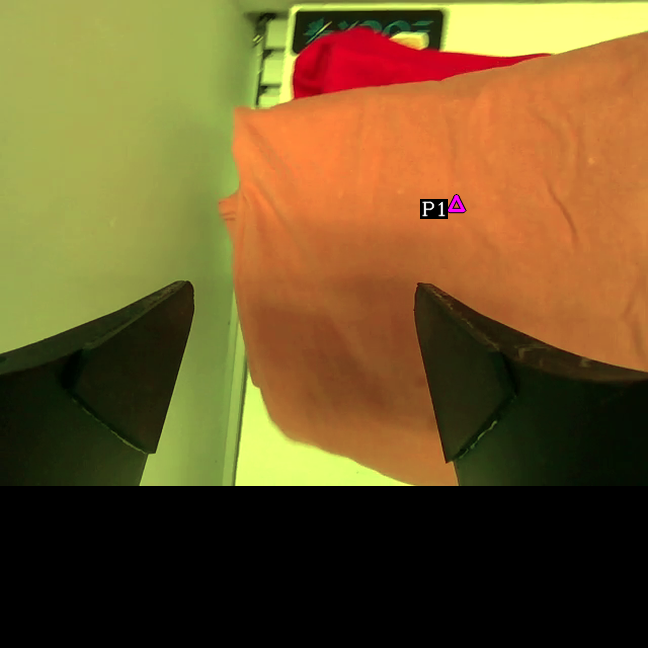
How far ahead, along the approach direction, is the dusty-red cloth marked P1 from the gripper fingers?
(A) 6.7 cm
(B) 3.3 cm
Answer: (A) 6.7 cm
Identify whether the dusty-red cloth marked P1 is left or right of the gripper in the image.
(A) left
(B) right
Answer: (B) right
